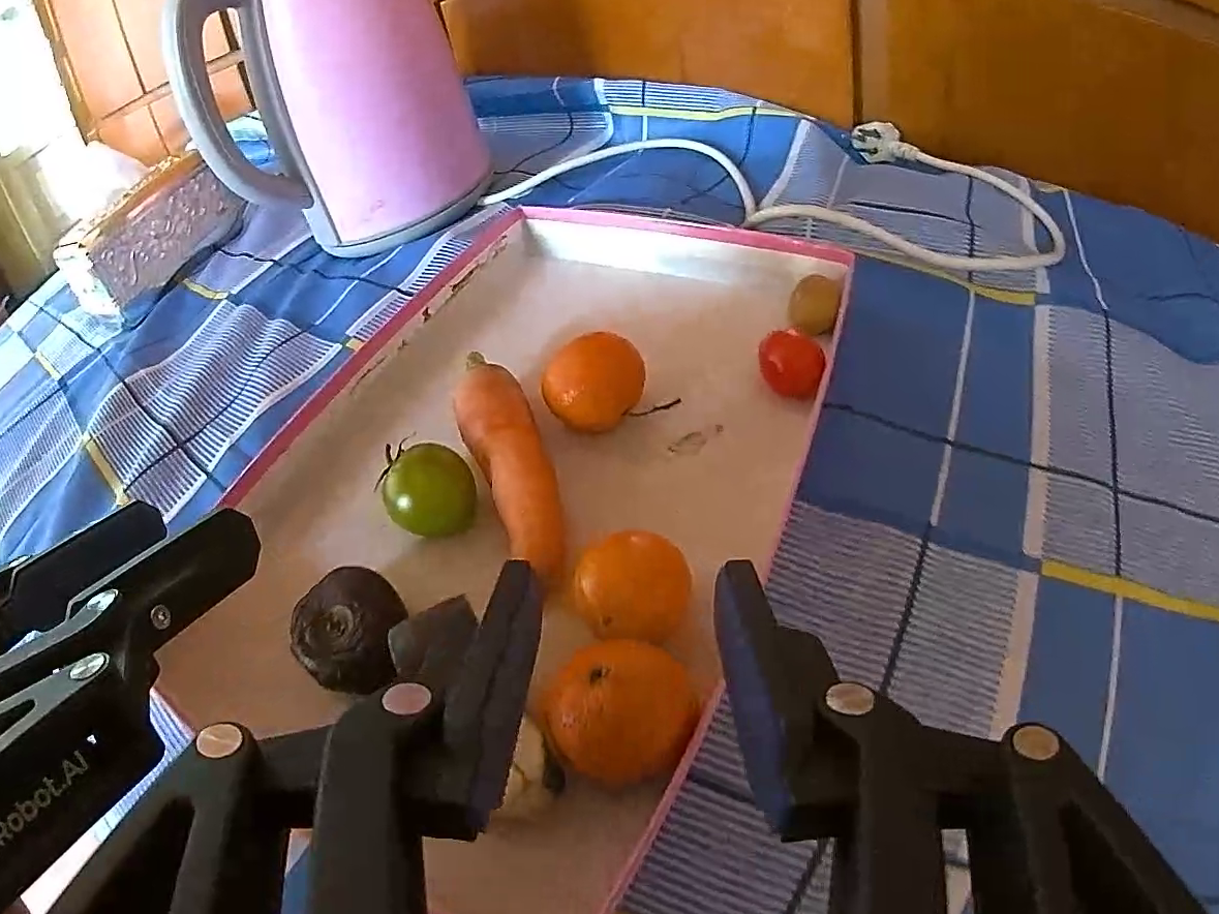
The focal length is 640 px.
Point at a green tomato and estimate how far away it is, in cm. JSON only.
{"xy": [430, 495], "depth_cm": 20.7}
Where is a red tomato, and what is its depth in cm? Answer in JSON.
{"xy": [792, 360], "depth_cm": 24.3}
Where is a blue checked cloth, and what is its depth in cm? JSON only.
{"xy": [1143, 495], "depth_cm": 19.1}
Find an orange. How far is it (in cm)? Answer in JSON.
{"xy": [619, 709], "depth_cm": 13.9}
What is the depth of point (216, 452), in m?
0.276
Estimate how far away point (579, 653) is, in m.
0.153
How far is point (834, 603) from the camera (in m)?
0.189
